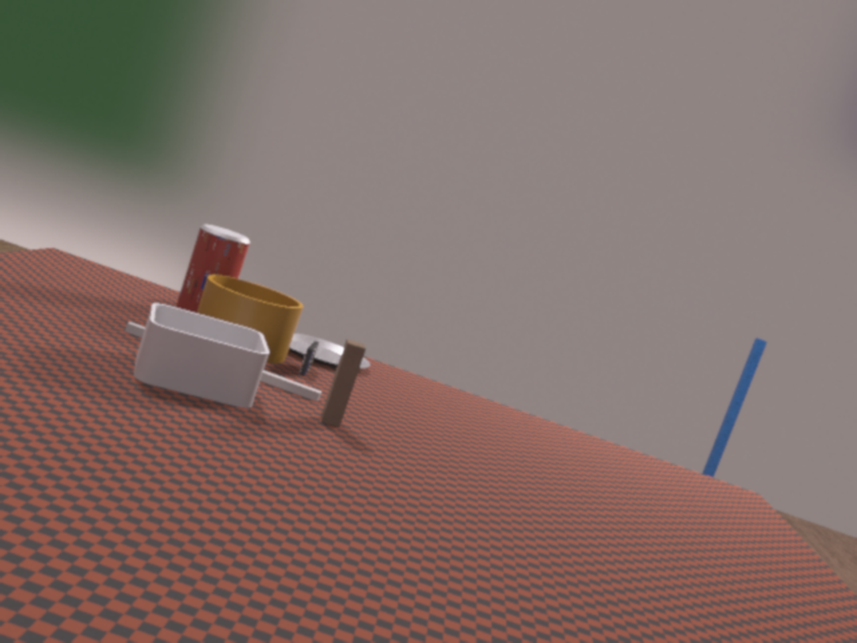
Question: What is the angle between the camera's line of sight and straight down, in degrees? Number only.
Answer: 82

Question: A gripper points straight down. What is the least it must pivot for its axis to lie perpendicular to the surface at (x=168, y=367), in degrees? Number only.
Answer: 90

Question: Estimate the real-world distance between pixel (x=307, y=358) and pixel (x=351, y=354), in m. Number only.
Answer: 0.188

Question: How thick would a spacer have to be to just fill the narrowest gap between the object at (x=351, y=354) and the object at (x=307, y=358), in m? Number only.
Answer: 0.156

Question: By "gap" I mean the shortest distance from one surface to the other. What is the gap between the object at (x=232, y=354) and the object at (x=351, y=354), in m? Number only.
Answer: 0.073

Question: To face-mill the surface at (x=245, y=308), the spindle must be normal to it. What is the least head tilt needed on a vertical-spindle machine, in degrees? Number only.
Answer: 90

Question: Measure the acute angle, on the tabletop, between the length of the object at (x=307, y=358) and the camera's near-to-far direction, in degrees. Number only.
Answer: 2

